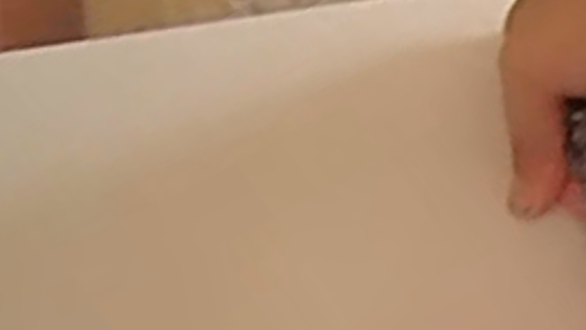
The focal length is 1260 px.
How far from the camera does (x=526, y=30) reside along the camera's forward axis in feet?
1.340

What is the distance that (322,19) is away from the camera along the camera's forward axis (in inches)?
18.56

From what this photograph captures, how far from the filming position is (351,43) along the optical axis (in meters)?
0.467

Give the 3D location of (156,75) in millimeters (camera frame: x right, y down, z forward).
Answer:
(-49, -32, 465)

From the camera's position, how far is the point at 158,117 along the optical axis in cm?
45.6

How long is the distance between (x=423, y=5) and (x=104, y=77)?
119mm

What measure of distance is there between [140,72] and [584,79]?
16.4 centimetres

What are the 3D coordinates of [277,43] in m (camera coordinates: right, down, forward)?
(-0.006, -0.045, 0.469)

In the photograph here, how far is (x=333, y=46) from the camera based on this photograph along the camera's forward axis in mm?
469

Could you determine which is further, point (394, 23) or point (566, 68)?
point (394, 23)

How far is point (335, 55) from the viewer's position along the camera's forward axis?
1.531ft

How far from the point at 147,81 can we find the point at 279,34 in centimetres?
5.1

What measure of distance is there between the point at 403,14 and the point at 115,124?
4.41 inches

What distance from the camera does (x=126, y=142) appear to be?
454mm

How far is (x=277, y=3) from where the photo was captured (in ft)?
3.496

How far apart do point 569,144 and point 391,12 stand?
3.89 inches

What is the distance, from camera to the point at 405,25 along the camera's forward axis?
46.9 centimetres

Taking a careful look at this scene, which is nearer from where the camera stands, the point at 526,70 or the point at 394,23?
the point at 526,70

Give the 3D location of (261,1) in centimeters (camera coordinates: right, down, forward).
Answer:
(-2.6, -13.7, 106.7)
